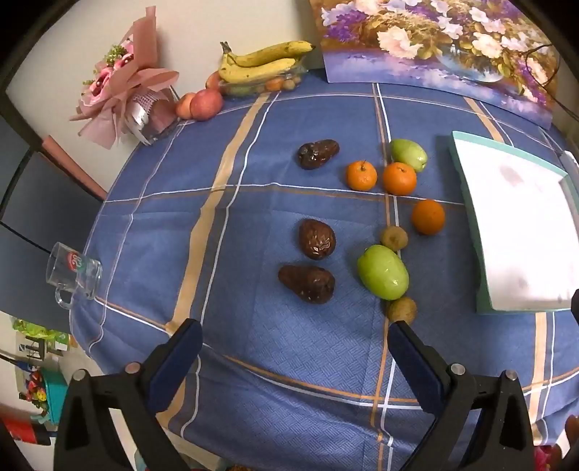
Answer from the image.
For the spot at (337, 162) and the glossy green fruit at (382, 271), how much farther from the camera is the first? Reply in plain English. Looks like 0.091 m.
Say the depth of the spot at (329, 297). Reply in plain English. Estimated at 0.187 m.
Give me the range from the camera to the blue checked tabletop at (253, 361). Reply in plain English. Maybe 0.194 m.
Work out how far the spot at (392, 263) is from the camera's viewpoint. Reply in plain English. Estimated at 0.167 m.
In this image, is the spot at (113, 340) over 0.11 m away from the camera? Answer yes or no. yes
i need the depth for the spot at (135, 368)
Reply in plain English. The spot at (135, 368) sits about 0.059 m away.
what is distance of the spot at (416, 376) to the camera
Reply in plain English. I'd estimate 0.070 m.
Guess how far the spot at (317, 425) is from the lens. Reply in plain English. Its depth is about 0.156 m.
